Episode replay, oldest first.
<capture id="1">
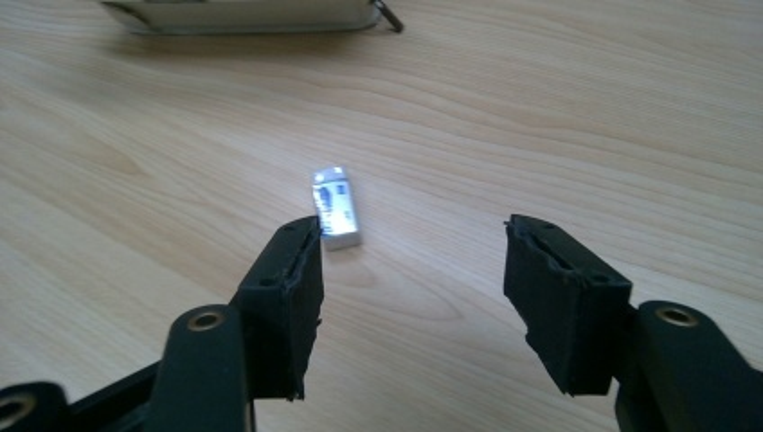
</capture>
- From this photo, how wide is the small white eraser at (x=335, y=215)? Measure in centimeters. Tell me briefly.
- Something like 1.7 centimeters.
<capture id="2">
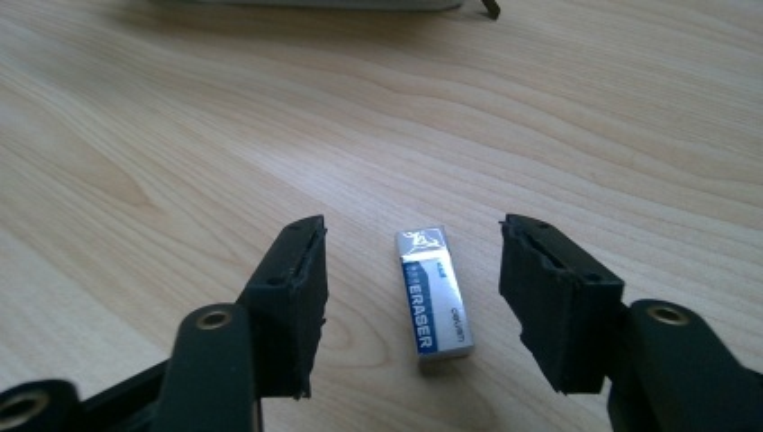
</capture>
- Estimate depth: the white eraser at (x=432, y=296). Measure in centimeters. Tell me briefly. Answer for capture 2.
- About 12.4 centimeters from the camera.
